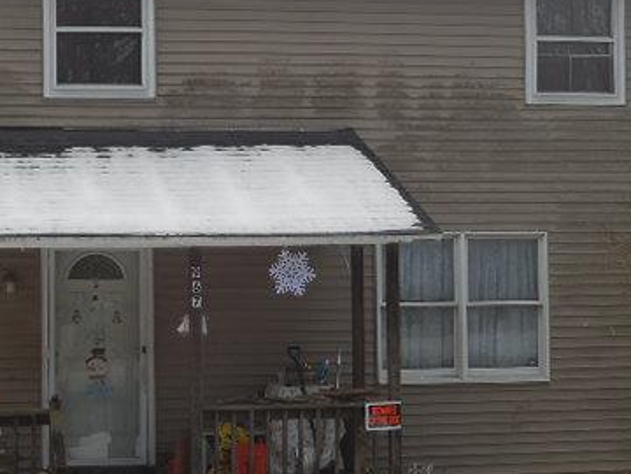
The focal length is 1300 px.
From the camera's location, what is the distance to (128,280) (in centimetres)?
1249

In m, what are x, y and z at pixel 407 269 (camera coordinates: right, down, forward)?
(0.91, 0.32, 13.05)

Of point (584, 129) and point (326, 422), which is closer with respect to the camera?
point (326, 422)

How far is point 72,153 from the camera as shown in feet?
38.3

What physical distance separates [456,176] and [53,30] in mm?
4213

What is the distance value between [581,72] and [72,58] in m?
5.19

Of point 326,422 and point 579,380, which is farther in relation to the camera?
point 579,380

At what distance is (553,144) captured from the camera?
13374 mm

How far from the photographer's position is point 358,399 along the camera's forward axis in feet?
37.1

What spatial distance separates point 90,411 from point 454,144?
4.45m

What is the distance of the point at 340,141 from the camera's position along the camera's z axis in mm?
12683

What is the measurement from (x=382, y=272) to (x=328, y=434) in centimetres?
208

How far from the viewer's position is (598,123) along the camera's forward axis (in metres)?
13.5

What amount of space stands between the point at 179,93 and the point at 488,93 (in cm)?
313

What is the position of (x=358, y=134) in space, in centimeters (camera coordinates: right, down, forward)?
(42, -101, 1294)

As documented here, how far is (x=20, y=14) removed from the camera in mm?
12196

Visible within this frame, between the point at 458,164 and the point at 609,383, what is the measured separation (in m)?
2.70

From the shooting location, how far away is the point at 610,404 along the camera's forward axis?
44.1 ft

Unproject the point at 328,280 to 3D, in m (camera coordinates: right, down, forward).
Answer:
(0.13, 0.42, 12.80)

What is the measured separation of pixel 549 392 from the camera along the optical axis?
1328 cm
